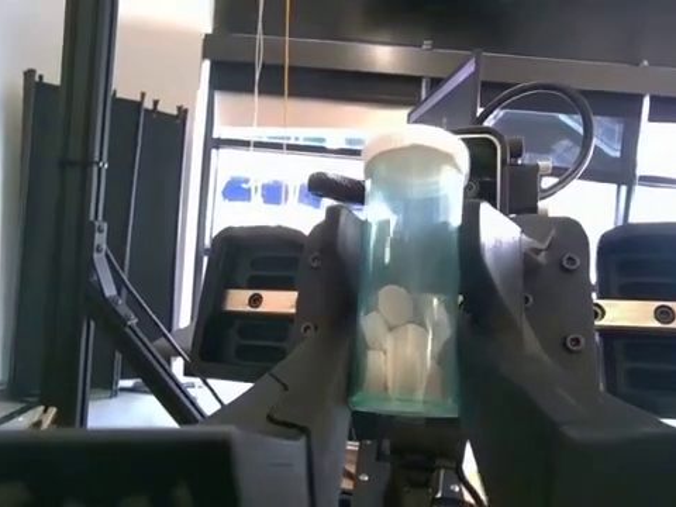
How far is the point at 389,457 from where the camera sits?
44.5 centimetres

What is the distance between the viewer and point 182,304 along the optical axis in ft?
10.466

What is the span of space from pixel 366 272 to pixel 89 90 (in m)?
0.460

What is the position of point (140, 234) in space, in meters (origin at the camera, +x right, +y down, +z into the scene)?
(-1.184, -0.114, 2.806)

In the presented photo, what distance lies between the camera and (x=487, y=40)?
3278 millimetres

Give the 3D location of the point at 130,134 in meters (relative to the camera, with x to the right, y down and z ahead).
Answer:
(-1.200, -0.690, 2.707)

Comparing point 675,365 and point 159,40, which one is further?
point 159,40

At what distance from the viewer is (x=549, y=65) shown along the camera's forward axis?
3.236 meters

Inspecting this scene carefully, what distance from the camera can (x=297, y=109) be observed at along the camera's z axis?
3.475 m

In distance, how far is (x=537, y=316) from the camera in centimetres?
14.3

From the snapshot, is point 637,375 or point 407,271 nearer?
point 407,271

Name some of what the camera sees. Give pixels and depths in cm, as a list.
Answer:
- bottle [406, 283]: 9.5 cm

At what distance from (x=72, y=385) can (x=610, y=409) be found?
51.4cm

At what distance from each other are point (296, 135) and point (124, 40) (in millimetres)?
1264

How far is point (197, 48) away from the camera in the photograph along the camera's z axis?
339.9 centimetres

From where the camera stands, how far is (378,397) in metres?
0.090

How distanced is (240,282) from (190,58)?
362.8cm

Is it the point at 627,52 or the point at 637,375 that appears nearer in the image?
the point at 637,375
